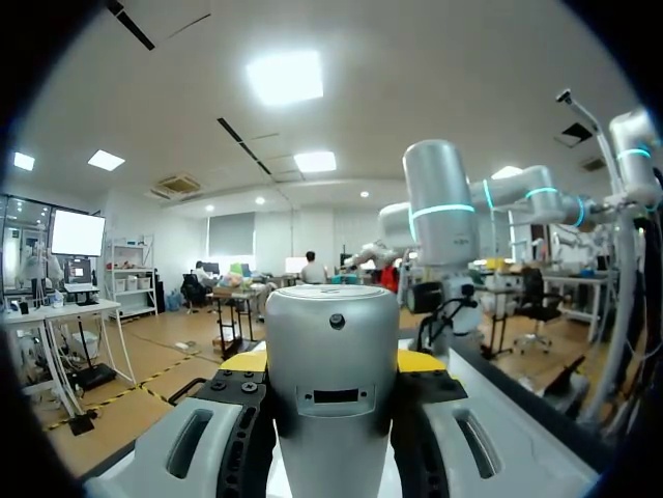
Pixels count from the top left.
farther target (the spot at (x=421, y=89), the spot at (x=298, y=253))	the spot at (x=298, y=253)
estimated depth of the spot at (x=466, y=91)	1.44 meters
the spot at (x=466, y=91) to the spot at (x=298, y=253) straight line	4.57 meters
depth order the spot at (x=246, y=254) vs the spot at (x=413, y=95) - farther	the spot at (x=246, y=254)
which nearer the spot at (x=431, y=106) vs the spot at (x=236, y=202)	the spot at (x=431, y=106)
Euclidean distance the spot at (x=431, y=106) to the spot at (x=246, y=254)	4.87 meters
